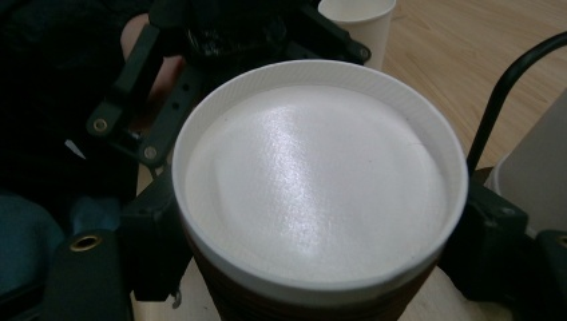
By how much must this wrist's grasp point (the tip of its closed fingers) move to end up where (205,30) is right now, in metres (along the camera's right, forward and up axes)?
(-0.045, 0.022, 0.069)

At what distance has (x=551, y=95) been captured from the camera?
275mm

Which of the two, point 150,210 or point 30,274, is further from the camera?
point 30,274

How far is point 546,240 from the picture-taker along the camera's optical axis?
0.063 m

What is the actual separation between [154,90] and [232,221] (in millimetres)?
104

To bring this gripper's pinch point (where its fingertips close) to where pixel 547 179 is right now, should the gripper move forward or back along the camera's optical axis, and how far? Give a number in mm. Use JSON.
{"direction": "forward", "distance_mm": 23}

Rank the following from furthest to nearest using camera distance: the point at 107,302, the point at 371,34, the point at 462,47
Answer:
the point at 462,47 → the point at 371,34 → the point at 107,302

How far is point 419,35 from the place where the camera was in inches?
15.02

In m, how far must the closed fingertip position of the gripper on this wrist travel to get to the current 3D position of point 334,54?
0.093

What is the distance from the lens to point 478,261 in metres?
0.070

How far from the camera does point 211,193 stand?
0.262 ft

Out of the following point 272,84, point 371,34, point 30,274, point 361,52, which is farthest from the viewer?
point 371,34

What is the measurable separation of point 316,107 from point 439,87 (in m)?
0.271

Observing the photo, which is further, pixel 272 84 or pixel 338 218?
pixel 272 84

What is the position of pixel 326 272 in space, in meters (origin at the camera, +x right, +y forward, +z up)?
(0.010, 0.066, -0.025)

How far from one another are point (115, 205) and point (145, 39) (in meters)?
0.235

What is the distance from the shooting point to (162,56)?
0.144 meters

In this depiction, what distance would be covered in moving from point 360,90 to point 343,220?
0.052 m

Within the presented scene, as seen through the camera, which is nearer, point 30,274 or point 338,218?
point 338,218

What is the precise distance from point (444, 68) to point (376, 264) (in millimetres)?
335

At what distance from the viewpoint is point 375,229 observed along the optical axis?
0.073 m

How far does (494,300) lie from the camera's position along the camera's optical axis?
0.073m

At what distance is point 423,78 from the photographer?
0.325 meters

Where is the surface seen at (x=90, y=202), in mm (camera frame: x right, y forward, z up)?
(-192, 288, -41)

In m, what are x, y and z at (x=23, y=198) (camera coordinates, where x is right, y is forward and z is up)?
(-0.236, 0.262, -0.034)

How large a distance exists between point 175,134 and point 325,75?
69mm

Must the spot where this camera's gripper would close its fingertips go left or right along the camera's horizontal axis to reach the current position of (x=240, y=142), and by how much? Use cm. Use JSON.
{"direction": "left", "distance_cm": 2.2}
